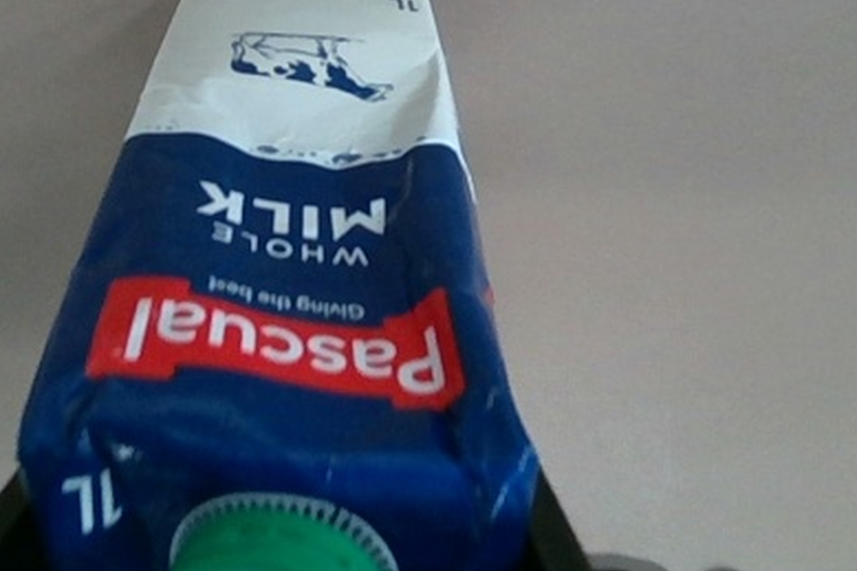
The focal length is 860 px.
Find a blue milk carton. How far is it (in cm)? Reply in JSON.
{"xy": [278, 459], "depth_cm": 11.1}
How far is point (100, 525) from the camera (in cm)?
11.4
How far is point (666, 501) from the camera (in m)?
0.398
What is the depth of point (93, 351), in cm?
12.1
